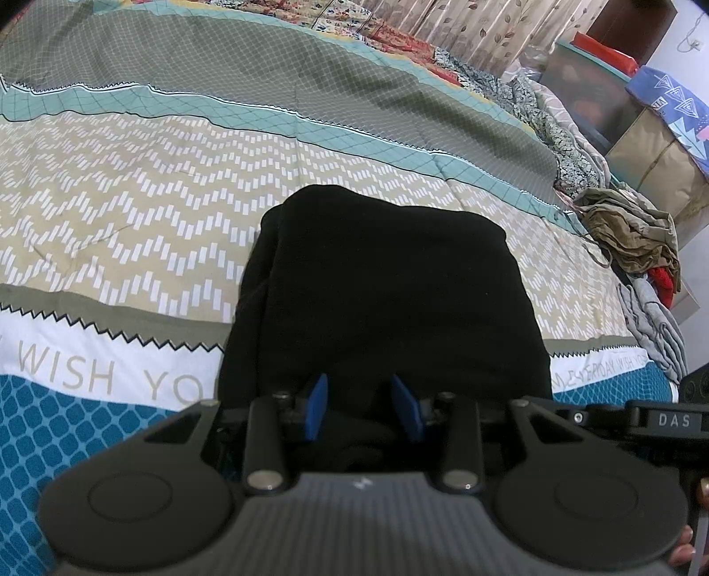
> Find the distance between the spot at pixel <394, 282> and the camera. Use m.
0.172 meters
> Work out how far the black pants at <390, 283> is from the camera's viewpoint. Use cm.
17.0 centimeters
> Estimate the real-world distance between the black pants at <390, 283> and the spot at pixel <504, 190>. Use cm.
46.8 centimeters
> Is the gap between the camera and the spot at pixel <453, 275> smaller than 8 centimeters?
Nope
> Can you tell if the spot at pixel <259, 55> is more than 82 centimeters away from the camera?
Nope
